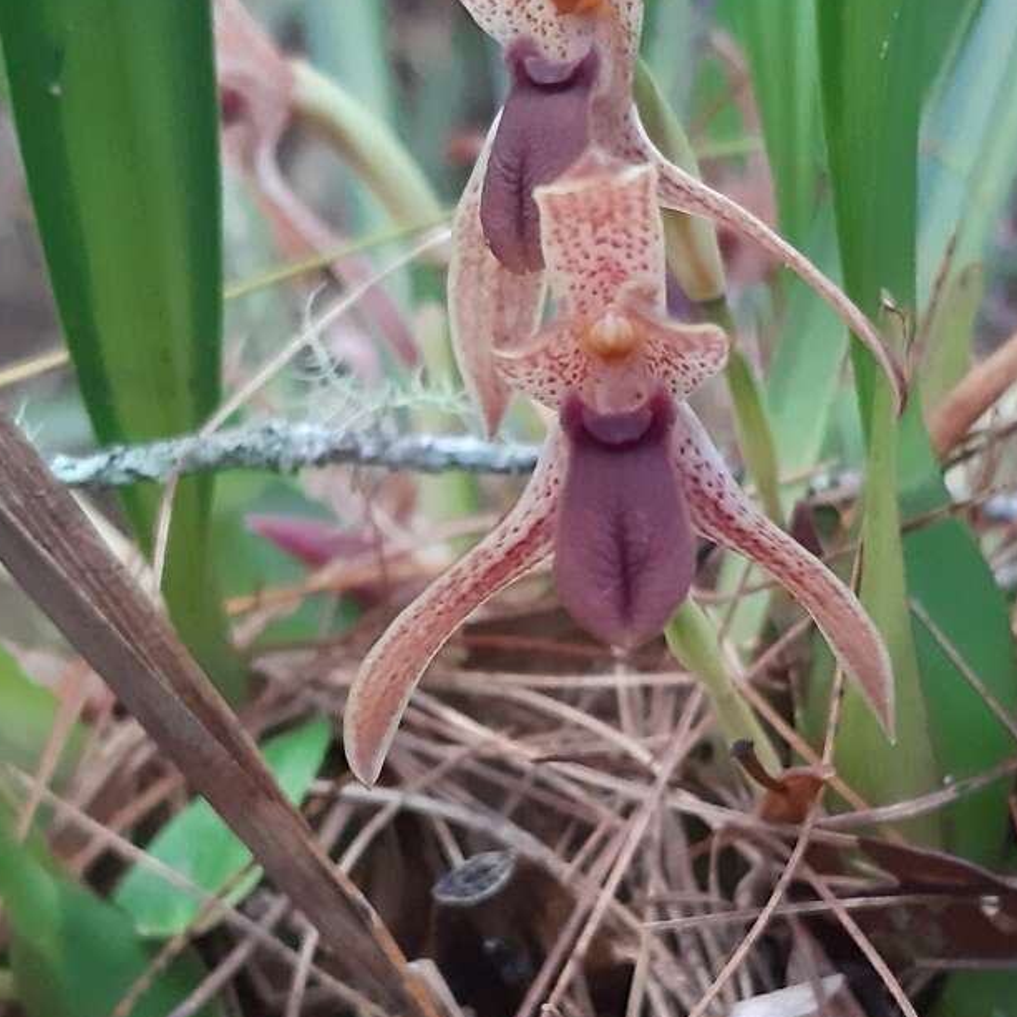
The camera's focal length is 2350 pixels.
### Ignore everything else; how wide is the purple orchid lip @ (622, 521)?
Approximately 1 cm.

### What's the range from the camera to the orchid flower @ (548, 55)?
Approximately 20 cm.

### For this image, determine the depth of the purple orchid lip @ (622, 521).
Approximately 19 cm.

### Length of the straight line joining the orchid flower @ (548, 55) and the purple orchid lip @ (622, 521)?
Approximately 4 cm.

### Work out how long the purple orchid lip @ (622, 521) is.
Approximately 2 cm.

